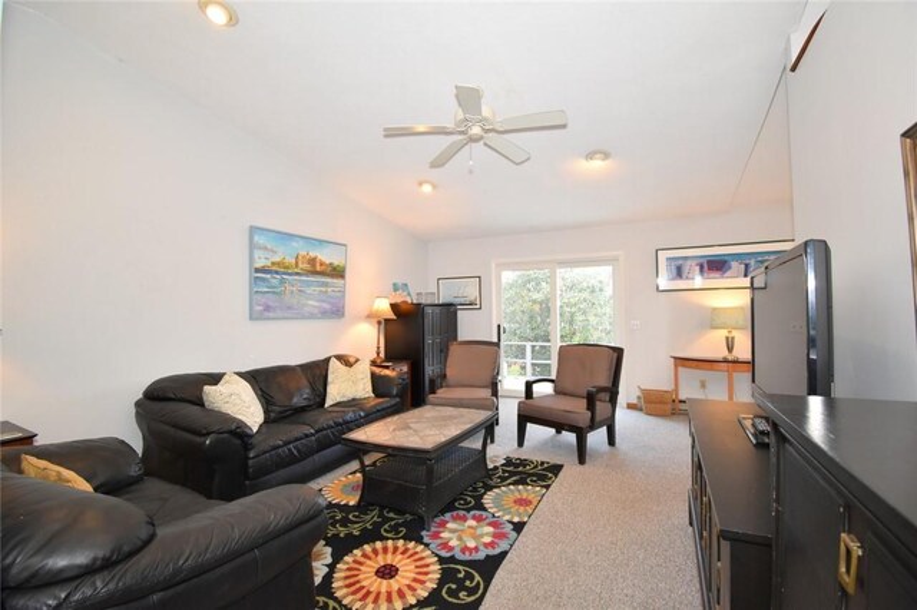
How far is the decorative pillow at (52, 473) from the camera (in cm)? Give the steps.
Endpoints: (20, 466), (91, 485)
Physical size ≈ 28.2 cm
Size in the image = sqrt((91 - 20)^2 + (485 - 466)^2) = 73 px
Focal length ≈ 390 px
Depth = focal length * physical size / size in the image = 390 * 28.2 / 73 = 150.7 cm
